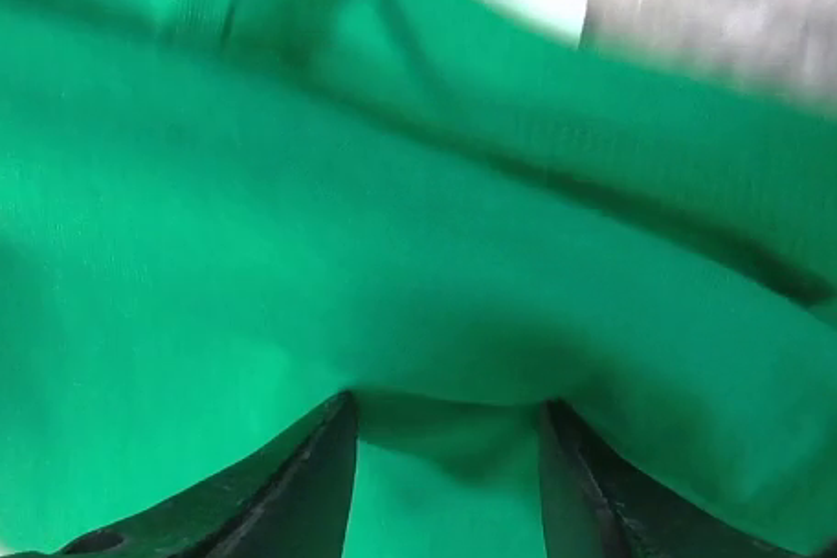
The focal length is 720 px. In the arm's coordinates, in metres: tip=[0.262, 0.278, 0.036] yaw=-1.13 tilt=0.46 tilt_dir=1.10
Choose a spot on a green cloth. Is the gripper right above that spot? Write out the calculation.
Green cloth: pixel (221, 162)
Where the gripper would land: (444, 412)
Offset right in the picture ≈ -0.044 m
Offset up in the picture ≈ 0.048 m
Picture right, in the arm's axes = (cos(yaw), sin(yaw)) = (cos(-1.13), sin(-1.13)) = (0.427, -0.904)
Picture up, in the arm's axes = (-sin(yaw), cos(yaw)) = (0.904, 0.427)
Move = offset right × picture right + offset up × picture up = -0.044 × (0.427, -0.904) + 0.048 × (0.904, 0.427) = (0.025, 0.060) m
Goal = tip + move = (0.262, 0.278) + (0.025, 0.060) = (0.287, 0.338) m
Length of the move = √(0.025² + 0.060²) = 0.065 m
Lined up (within 0.02 m)? 0.065 ≥ 0.02, so no
